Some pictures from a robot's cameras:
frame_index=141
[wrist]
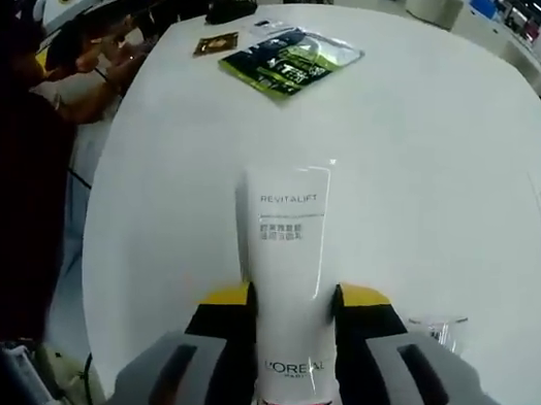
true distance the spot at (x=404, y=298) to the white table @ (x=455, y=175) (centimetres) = 13.4
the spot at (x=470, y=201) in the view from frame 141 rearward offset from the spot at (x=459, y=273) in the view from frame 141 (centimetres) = 2.0
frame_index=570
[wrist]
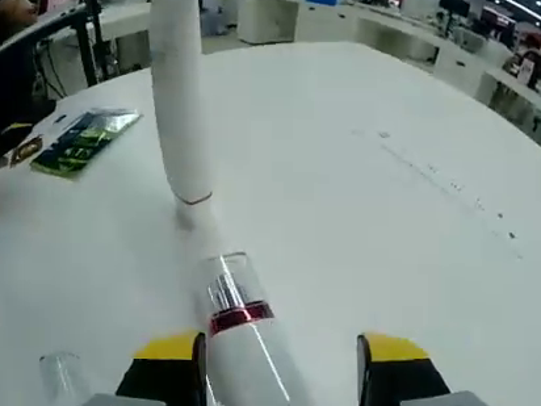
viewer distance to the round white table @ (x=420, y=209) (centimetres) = 27.2
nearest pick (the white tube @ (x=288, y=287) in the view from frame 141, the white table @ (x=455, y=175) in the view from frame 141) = white tube
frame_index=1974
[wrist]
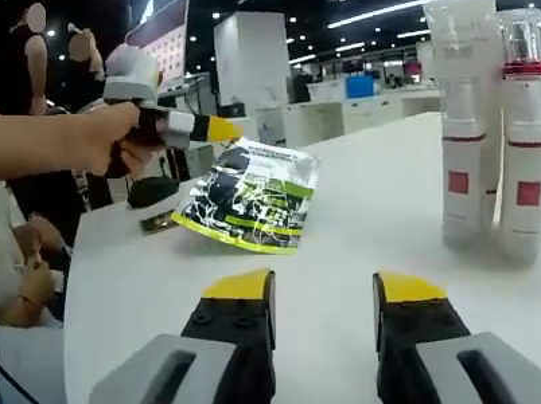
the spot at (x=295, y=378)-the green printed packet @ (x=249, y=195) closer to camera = spot at (x=295, y=378)
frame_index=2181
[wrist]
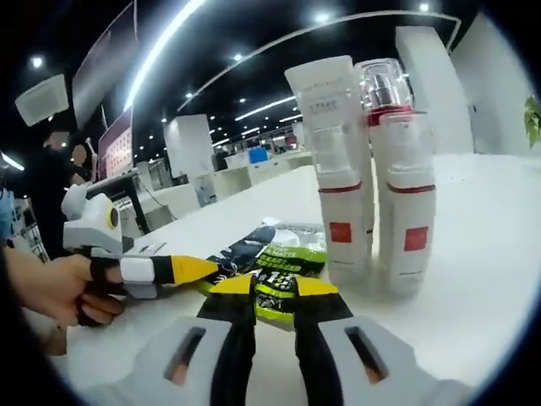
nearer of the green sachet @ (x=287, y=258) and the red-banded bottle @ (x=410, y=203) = red-banded bottle
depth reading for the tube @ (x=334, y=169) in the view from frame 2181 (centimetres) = 10.6
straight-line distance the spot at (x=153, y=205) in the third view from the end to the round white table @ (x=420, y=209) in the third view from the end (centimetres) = 27.6
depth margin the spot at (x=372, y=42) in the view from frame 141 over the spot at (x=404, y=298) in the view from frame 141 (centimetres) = 11.4
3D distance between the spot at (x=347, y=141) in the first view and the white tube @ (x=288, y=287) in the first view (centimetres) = 13.5
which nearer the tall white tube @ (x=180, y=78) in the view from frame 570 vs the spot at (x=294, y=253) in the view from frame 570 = tall white tube @ (x=180, y=78) in the view from frame 570
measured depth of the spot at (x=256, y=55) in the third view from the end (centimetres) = 60.4
